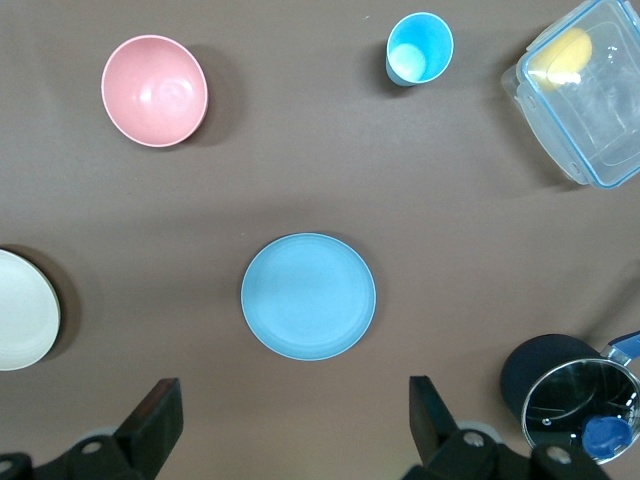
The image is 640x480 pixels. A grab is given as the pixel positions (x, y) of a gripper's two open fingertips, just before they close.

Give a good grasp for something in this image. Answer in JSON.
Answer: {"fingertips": [[390, 84], [403, 67]]}

